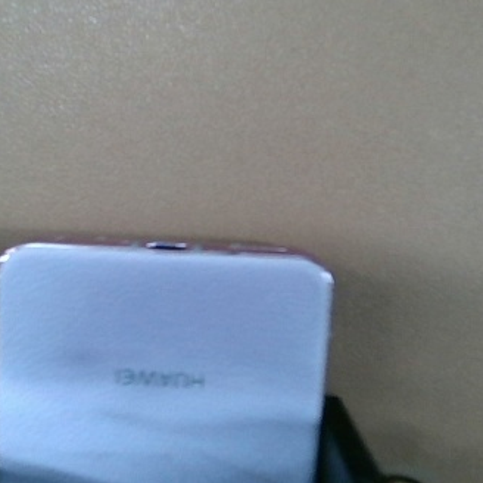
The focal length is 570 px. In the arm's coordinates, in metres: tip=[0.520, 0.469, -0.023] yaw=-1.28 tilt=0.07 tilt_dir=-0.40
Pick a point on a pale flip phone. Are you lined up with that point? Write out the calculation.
Pale flip phone: at (162, 393)
Where the gripper would land: (150, 409)
Offset right in the image ≈ 0.004 m
Offset up in the image ≈ 0.021 m
Image right, in the arm's axes = (cos(yaw), sin(yaw)) = (cos(-1.28), sin(-1.28)) = (0.287, -0.958)
Image up, in the arm's axes = (-sin(yaw), cos(yaw)) = (0.958, 0.287)
Move = offset right · image right + offset up · image up = 0.004 · (0.287, -0.958) + 0.021 · (0.958, 0.287) = (0.021, 0.002) m
Goal = tip + move = (0.520, 0.469) + (0.021, 0.002) = (0.541, 0.471) m
Length of the move = √(0.021² + 0.002²) = 0.021 m
Lined up (within 0.02 m)? 0.021 ≥ 0.02, so no
